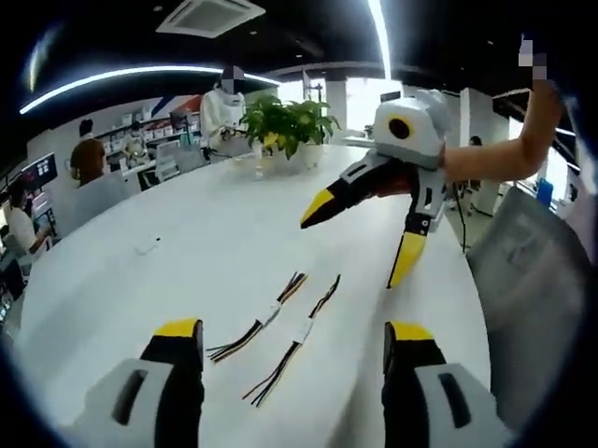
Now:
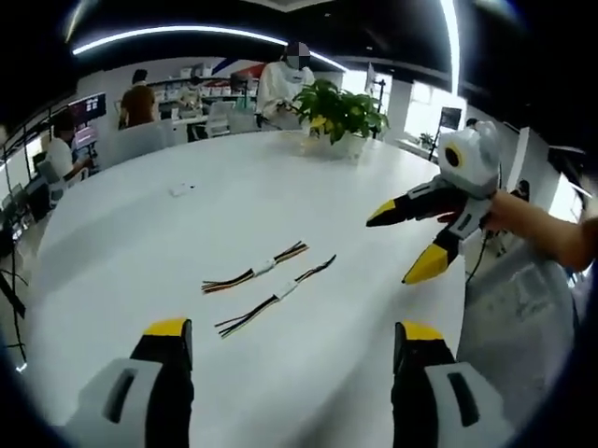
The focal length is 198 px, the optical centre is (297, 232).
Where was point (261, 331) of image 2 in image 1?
[297, 385]
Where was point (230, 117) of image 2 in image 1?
[177, 156]
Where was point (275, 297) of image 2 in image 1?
[296, 343]
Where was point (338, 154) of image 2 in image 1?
[297, 167]
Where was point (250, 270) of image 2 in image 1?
[257, 321]
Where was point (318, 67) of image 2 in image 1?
[252, 87]
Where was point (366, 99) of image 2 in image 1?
[313, 105]
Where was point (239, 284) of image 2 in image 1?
[250, 340]
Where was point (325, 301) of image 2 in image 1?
[349, 328]
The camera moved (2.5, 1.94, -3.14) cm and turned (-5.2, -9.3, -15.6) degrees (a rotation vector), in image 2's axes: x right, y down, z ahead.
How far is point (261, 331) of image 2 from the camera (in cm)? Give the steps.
Match in image 1: (297, 385)
Lens distortion: too large to triangulate
Depth by eye ≈ 17.9 cm
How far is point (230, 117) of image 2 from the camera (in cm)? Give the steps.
Match in image 1: (177, 156)
Lens distortion: too large to triangulate
Depth by eye ≈ 230.3 cm
